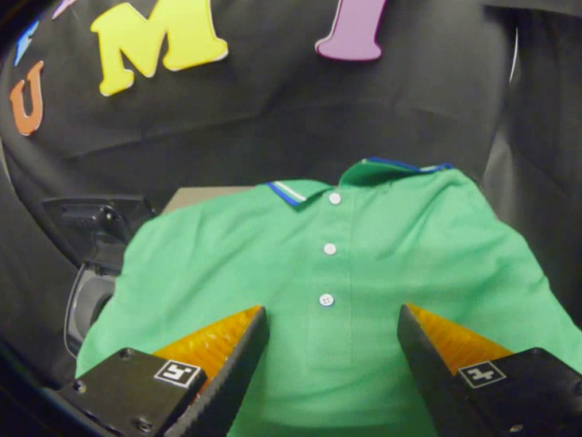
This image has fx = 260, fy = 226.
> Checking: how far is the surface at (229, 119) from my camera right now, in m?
0.541
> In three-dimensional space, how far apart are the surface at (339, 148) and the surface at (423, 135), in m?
0.208
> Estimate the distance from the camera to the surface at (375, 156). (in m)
0.595
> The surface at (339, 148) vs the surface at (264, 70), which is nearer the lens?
surface at (264, 70)
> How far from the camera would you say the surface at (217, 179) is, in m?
0.670
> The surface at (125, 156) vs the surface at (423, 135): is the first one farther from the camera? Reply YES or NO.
YES
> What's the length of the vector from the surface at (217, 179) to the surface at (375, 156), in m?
0.422
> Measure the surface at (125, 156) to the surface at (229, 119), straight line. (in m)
0.350
